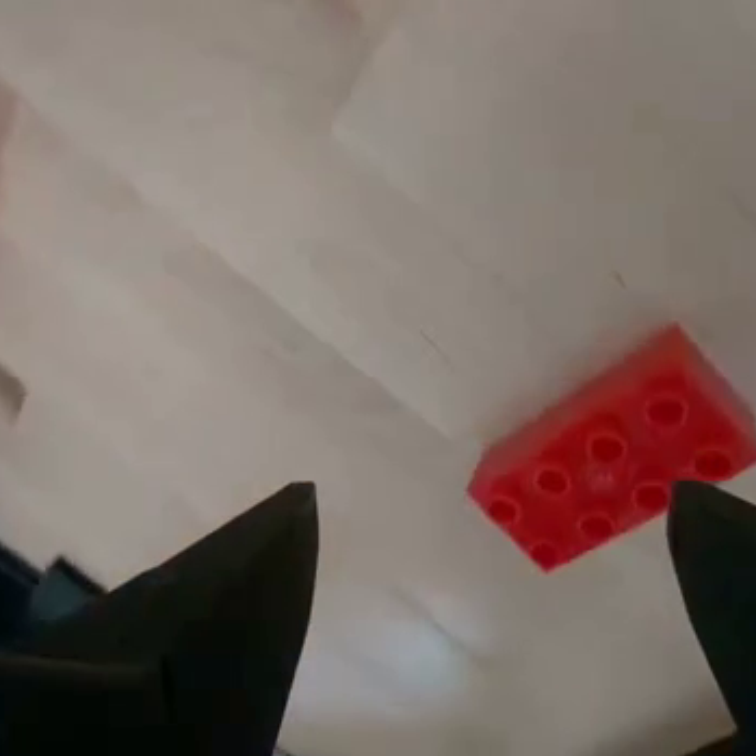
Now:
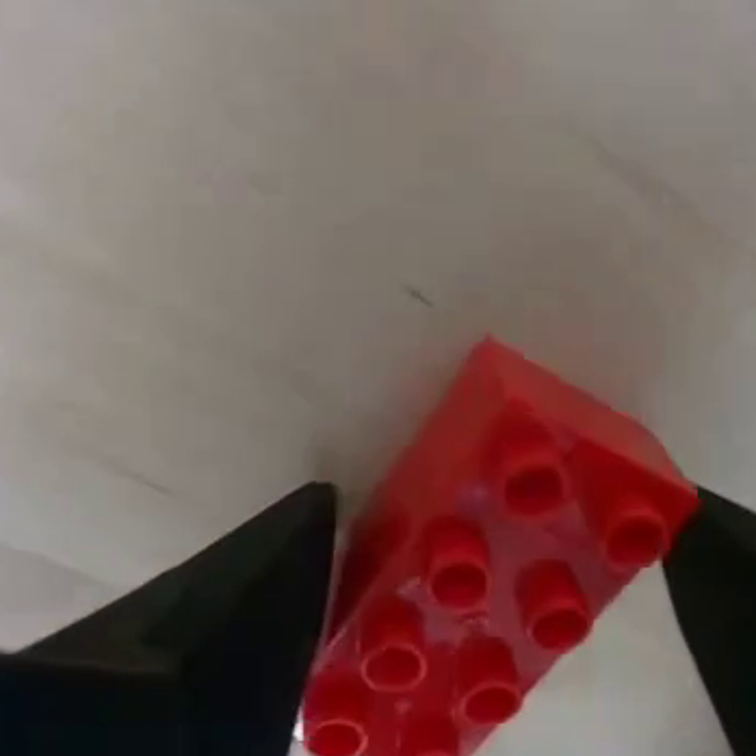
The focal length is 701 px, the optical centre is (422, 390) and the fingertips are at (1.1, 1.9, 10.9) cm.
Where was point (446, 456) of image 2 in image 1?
[623, 386]
